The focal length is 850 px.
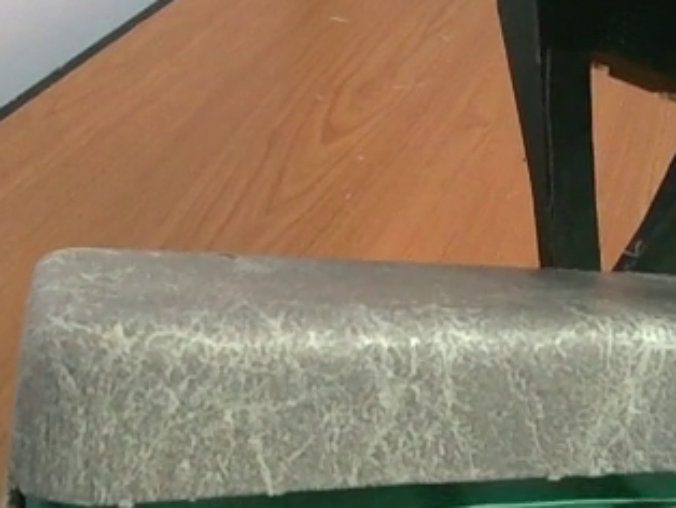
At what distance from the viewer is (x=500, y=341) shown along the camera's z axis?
0.09 meters

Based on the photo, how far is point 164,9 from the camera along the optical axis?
62.0cm

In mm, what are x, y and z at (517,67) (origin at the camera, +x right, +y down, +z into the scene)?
(35, -37, 169)

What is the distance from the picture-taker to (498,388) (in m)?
0.09

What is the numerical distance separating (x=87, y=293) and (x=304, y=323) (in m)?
0.02

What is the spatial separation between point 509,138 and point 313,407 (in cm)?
42.5

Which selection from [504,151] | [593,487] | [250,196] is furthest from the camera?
[504,151]

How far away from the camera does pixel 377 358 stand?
8.2cm

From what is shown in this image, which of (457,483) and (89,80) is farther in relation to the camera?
(89,80)

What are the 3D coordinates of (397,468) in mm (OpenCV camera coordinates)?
(6, 21, 84)

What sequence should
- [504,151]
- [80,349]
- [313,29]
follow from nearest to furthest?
[80,349], [504,151], [313,29]

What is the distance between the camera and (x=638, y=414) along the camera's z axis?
0.300ft

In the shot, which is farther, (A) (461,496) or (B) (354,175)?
(B) (354,175)

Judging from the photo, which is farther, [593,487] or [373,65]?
[373,65]

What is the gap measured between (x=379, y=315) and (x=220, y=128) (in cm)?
42.6

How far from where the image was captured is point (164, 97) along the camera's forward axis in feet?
1.71

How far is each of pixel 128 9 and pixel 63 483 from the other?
2.042 feet

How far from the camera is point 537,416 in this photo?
0.288ft

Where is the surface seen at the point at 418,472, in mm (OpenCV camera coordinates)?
(8, 22, 84)

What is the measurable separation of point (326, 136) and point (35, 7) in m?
0.23

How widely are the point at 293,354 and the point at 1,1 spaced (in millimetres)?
524

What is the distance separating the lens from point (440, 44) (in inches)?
22.54

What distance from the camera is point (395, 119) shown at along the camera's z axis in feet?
1.65
